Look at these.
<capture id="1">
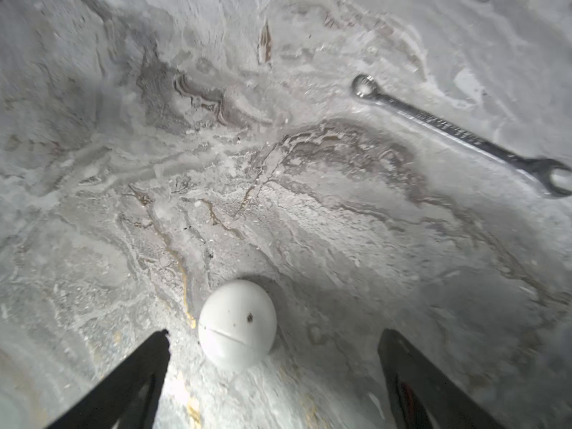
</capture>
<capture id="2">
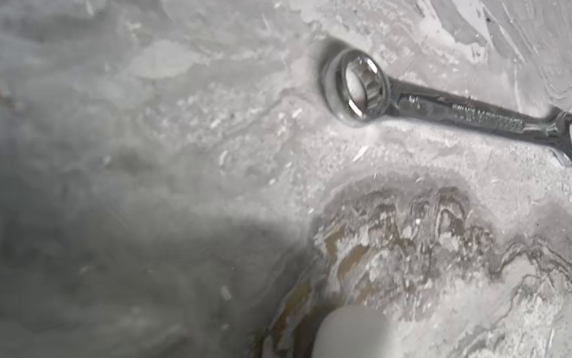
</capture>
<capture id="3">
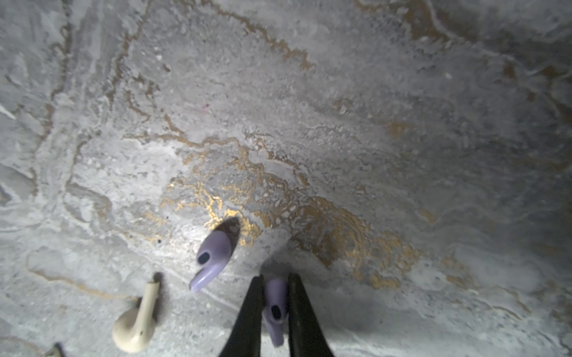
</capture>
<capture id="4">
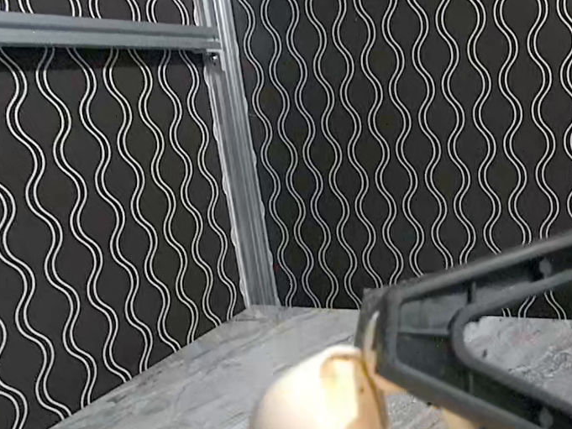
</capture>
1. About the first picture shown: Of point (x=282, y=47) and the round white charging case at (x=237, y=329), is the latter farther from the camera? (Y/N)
N
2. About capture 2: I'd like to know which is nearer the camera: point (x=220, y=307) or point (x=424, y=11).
Point (x=220, y=307)
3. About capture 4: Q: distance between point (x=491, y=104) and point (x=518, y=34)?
3.6 inches
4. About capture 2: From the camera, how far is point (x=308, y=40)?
5.1 inches
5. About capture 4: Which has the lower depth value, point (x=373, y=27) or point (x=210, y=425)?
Point (x=210, y=425)
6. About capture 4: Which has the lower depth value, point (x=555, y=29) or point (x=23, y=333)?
Point (x=555, y=29)
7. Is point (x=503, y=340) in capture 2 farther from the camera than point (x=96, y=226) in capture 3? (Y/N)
Y
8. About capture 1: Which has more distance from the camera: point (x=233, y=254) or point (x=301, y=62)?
Point (x=301, y=62)
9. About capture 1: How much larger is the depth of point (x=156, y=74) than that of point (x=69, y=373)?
2.6 inches
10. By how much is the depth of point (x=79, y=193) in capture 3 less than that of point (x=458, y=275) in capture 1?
2.9 inches
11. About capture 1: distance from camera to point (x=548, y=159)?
7.7 inches
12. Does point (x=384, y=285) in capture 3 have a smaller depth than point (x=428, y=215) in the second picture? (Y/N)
Y
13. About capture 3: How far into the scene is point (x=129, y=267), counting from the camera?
4.0 inches
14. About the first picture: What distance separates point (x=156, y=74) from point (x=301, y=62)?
5.5 inches
